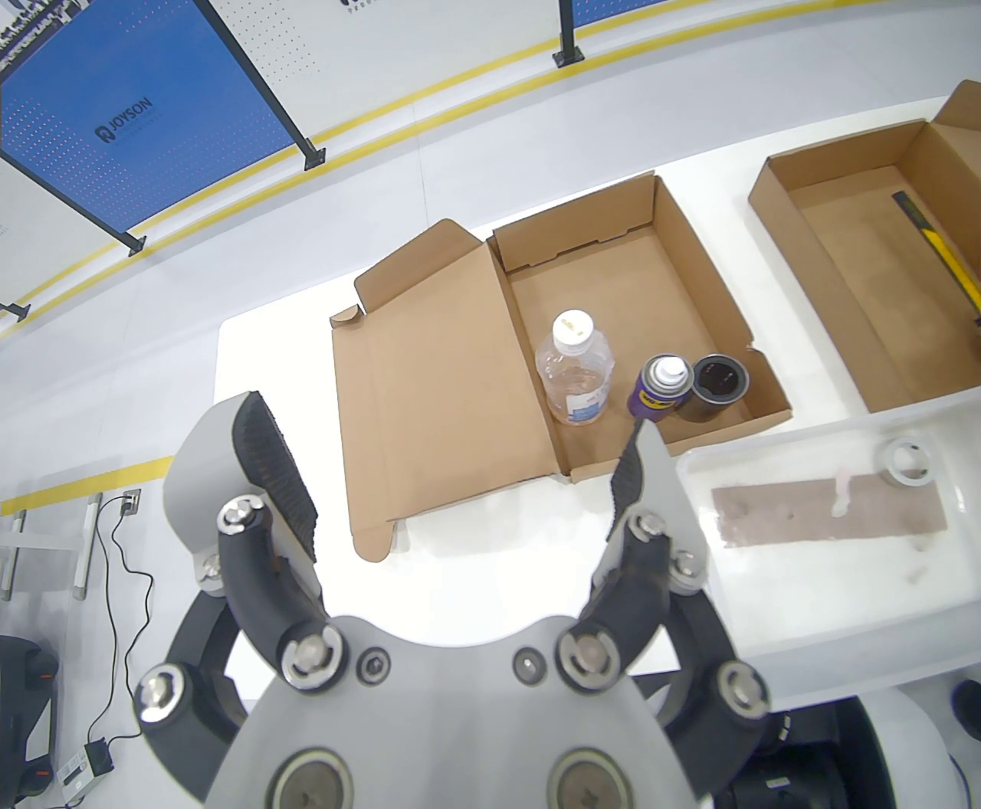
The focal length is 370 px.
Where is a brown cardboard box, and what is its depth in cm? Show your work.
Location: (441, 397)
Edge pixels: (339, 414), (724, 283)
Size in the image = sqrt((724 - 339)^2 + (414 - 283)^2) = 407 px
Physical size: about 48.9 cm
Distance from the camera = focal length * physical size / size in the image = 370 * 48.9 / 407 = 44.5 cm
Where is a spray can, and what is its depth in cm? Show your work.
Location: (665, 378)
Edge pixels: (637, 378), (684, 398)
Size in the image = sqrt((684 - 637)^2 + (398 - 378)^2) = 51 px
Physical size: about 4.4 cm
Distance from the camera = focal length * physical size / size in the image = 370 * 4.4 / 51 = 31.9 cm
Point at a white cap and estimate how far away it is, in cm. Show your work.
Location: (573, 327)
Edge pixels: (573, 309), (573, 355)
Size in the image = 355 - 309 = 46 px
Physical size: about 3.5 cm
Distance from the camera = focal length * physical size / size in the image = 370 * 3.5 / 46 = 28.2 cm
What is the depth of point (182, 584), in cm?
141.8
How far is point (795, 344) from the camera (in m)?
0.393
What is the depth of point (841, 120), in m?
0.449
